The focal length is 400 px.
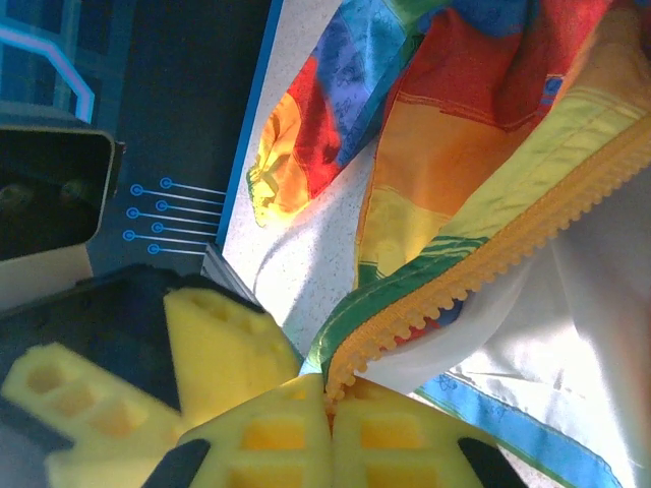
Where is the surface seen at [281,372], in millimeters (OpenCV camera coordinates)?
(-15, 42, 134)

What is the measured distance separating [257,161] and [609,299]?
0.42 m

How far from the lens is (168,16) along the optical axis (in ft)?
1.76

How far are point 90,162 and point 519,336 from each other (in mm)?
219

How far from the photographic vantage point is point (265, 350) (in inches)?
5.42

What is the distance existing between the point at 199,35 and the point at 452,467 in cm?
64.1

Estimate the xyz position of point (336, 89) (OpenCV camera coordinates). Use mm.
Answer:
(9, -162, 406)

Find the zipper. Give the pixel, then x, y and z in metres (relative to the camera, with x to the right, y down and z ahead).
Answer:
[488, 262], at (0.034, 0.003, 0.085)

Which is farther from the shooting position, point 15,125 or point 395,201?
point 395,201

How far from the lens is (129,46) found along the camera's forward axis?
52.8 centimetres

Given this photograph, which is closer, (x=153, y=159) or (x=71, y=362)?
(x=71, y=362)

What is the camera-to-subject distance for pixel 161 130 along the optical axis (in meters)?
0.58

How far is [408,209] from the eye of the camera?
262 mm

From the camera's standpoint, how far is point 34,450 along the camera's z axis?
3.33 inches

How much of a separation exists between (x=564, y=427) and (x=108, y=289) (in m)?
0.22

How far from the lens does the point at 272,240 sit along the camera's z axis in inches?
19.27

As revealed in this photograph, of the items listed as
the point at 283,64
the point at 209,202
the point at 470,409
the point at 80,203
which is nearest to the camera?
the point at 80,203

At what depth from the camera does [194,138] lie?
0.61m
